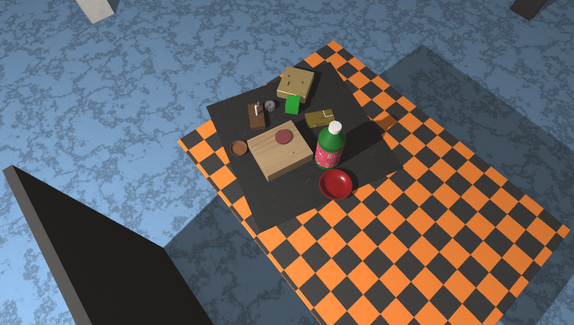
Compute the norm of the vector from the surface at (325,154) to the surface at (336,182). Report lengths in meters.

0.103

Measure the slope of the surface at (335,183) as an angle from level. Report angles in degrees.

0

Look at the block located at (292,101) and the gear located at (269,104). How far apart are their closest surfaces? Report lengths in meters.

0.034

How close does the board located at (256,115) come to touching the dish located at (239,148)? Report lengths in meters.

0.047

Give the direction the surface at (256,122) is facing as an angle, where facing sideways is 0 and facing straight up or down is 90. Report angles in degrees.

89

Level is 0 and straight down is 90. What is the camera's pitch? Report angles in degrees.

64

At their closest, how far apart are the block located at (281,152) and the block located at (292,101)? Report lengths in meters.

0.050

